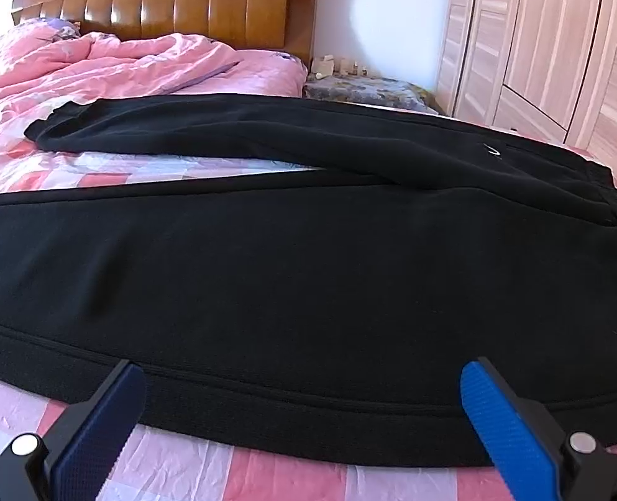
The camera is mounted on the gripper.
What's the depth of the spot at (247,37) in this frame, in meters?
Approximately 1.474 meters

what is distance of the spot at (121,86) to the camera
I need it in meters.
Approximately 0.878 meters

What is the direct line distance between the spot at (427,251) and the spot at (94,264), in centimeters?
Approximately 25.7 centimeters

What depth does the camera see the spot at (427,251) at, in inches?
Approximately 11.4 inches

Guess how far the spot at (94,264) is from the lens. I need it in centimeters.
Approximately 26.0 centimeters

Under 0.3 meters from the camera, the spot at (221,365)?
Yes

